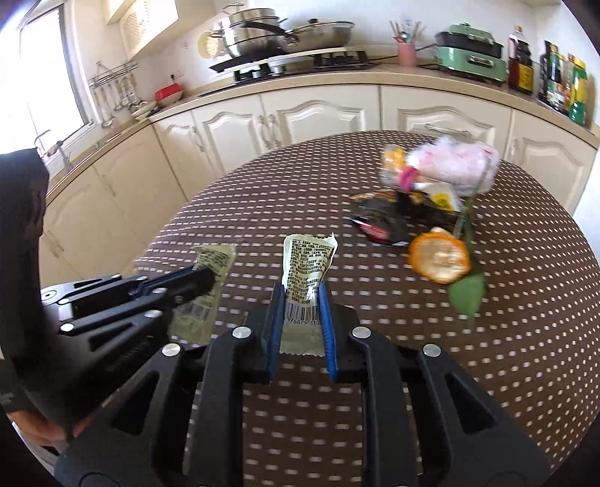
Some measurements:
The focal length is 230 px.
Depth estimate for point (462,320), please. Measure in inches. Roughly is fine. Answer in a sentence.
The camera sees point (462,320) at a depth of 5 in.

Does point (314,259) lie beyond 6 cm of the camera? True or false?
True.

